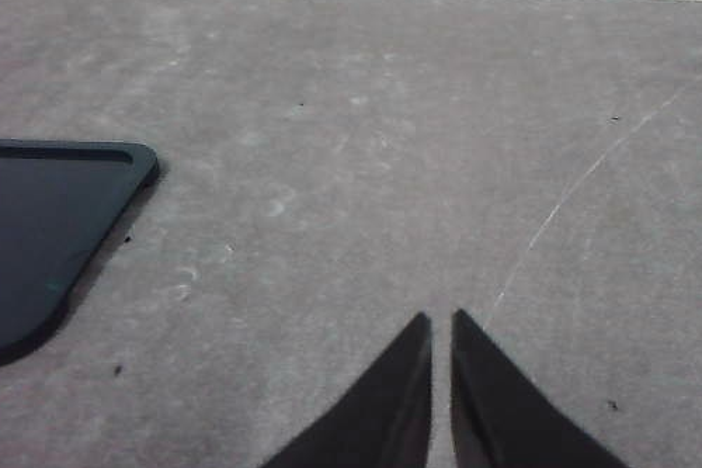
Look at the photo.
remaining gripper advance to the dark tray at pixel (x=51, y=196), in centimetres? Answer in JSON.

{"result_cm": 20.7}

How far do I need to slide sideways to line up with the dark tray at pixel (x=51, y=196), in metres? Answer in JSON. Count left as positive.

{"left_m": 0.205}

